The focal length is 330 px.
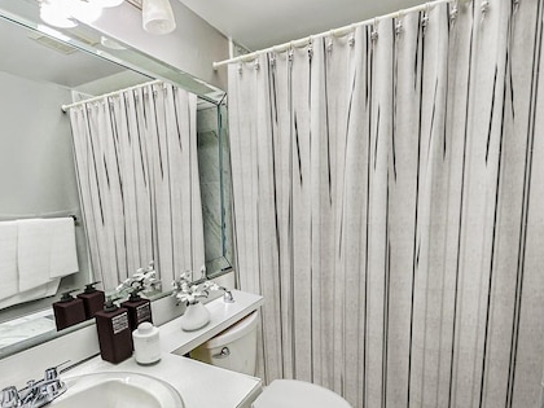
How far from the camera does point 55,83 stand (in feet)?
3.26

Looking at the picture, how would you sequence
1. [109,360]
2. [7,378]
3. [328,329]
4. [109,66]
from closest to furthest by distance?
[7,378]
[109,360]
[109,66]
[328,329]

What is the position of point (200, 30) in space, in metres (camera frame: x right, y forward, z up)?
(-0.37, 1.70, 0.83)

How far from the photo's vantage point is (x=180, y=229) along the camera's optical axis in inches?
60.6

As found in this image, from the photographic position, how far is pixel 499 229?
141cm

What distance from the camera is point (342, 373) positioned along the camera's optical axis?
5.41 ft

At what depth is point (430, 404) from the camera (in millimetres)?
1498

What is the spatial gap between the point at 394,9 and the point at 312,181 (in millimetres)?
890

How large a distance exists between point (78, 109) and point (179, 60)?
0.64 metres

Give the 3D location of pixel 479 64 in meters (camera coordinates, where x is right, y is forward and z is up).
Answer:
(0.77, 1.46, 0.51)

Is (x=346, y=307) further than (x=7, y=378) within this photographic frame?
Yes

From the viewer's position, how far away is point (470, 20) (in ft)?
4.83

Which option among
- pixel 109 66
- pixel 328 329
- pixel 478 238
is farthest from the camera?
pixel 328 329

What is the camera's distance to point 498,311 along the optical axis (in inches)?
55.4

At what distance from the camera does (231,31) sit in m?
1.86

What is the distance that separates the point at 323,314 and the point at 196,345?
76cm

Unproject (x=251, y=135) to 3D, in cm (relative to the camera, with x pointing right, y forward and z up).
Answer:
(-12, 179, 34)

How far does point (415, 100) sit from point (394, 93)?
0.09 meters

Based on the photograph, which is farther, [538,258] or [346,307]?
[346,307]

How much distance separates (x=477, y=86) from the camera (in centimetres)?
145

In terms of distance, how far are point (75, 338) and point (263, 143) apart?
4.05ft

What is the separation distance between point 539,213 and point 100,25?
67.5 inches

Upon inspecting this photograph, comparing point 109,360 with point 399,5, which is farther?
point 399,5
